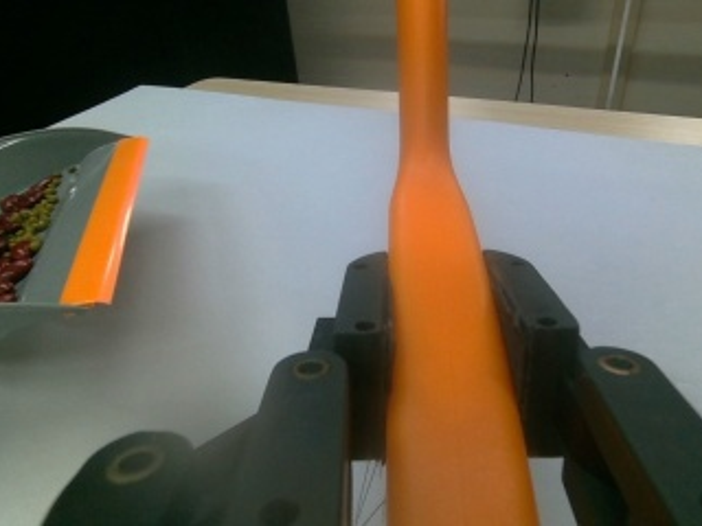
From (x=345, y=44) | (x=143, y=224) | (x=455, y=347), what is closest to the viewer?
(x=455, y=347)

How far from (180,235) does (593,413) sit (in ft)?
0.959

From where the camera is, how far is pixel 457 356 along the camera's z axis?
3.25 inches

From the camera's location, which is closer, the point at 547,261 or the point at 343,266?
the point at 547,261

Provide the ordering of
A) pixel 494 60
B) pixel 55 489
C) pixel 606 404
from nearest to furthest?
pixel 606 404, pixel 55 489, pixel 494 60

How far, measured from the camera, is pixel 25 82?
3.260 ft

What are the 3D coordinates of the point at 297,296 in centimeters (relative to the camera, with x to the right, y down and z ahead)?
(-2.7, 1.8, 25.2)

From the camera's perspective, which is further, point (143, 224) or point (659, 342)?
point (143, 224)

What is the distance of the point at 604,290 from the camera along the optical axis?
0.221 metres

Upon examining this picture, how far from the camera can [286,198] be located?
33.6 centimetres

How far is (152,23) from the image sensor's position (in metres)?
1.100

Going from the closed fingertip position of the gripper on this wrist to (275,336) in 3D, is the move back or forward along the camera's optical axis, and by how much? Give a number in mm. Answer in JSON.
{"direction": "forward", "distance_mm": 120}

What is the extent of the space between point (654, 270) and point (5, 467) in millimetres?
298

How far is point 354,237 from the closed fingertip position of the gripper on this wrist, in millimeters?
177

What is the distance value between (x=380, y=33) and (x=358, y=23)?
80 millimetres

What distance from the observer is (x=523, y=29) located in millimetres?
1267

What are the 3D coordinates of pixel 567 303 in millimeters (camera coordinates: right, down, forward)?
(103, 19, 219)

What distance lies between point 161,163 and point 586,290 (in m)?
0.345

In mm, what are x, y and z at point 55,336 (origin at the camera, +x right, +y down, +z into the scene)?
(-149, 37, 255)

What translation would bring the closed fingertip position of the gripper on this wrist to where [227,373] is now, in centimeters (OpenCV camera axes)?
(-7.3, 4.3, 10.6)

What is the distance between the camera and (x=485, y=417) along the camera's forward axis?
74 millimetres

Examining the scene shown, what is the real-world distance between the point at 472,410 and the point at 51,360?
0.770 ft

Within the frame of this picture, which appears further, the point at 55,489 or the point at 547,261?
the point at 547,261

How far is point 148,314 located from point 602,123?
1.270 ft

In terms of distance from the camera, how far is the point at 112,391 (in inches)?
8.64

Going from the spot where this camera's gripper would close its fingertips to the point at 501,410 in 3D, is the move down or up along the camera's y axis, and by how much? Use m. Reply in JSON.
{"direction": "down", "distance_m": 0.017}

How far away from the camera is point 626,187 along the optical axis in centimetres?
28.6
